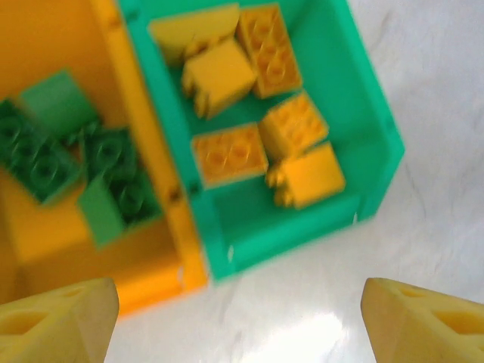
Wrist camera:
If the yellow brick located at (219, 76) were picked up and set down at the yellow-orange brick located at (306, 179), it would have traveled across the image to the right.
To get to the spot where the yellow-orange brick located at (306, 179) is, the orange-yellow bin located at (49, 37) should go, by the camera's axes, 17.6 centimetres right, 9.9 centimetres down and 0.8 centimetres back.
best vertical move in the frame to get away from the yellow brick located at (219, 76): down
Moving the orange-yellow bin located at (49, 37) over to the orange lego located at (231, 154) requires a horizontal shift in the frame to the right.
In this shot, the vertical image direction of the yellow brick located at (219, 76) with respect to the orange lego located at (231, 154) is up.
